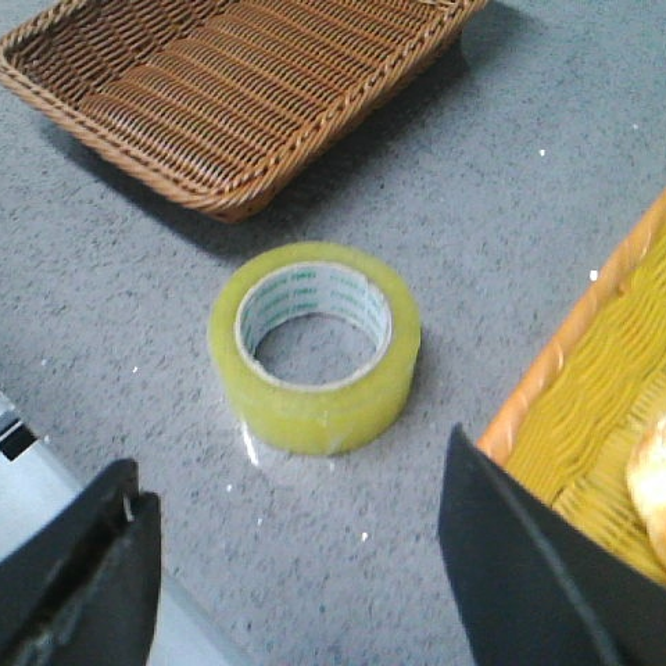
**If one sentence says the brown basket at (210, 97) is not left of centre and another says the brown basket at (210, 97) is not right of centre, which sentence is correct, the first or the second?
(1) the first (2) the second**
2

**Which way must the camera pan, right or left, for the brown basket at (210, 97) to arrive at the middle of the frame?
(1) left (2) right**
1

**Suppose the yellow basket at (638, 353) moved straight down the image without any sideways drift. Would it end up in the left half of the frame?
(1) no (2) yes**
1

